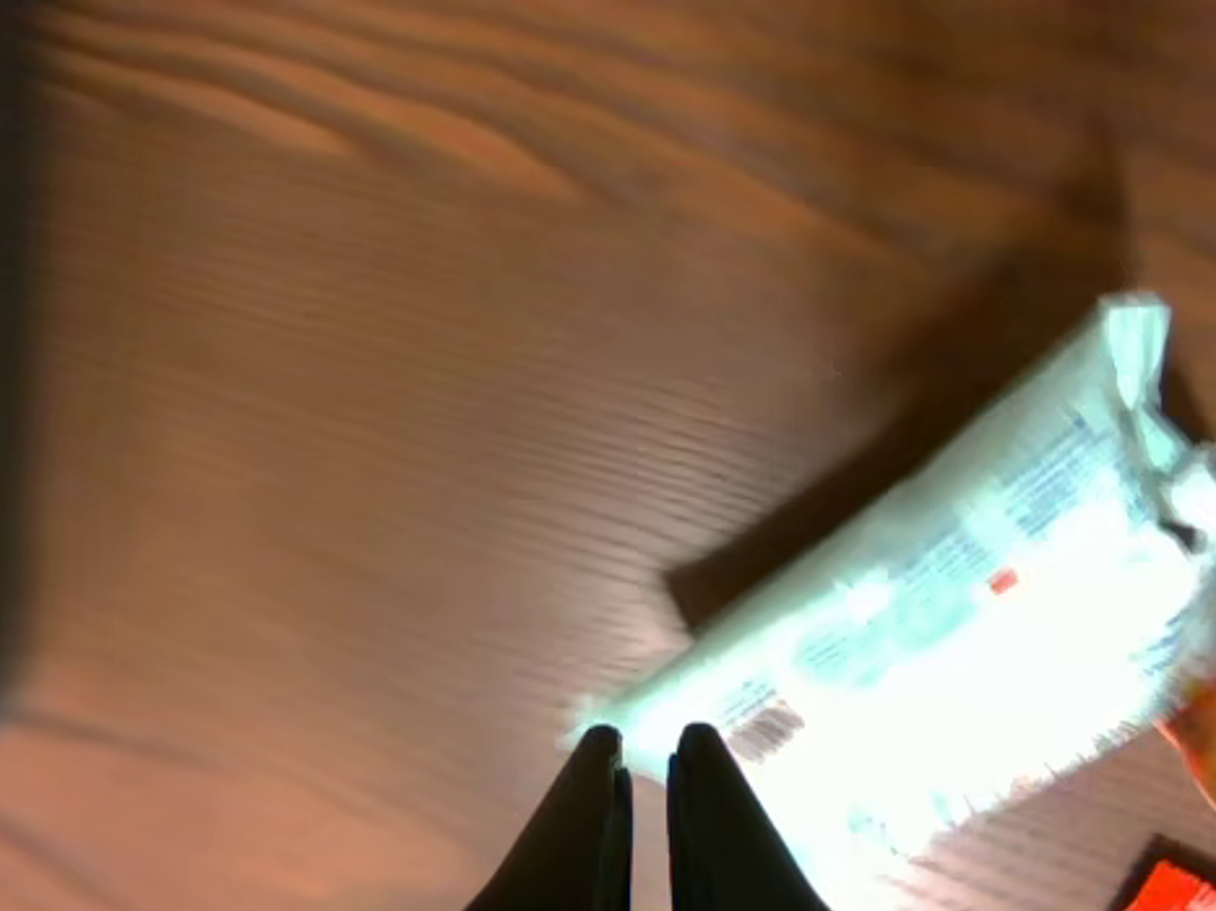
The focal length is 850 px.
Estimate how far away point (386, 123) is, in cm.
20.5
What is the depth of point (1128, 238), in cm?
17.1
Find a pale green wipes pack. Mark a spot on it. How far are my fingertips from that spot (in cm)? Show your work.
Where the fingertips would meet: at (634, 768), depth ≈ 9.5 cm
Pale green wipes pack: at (982, 636), depth ≈ 17.8 cm
Forward = object depth - fingertip depth = 17.8 - 9.5 = 8.3 cm
Right of the fingertips ≈ 7.3 cm
Down from the fingertips ≈ 0.2 cm
Straight-line distance = √(forward² + right² + down²) = √(8.3² + 7.3² + 0.2²) = 11.1 cm
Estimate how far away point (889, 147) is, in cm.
17.9
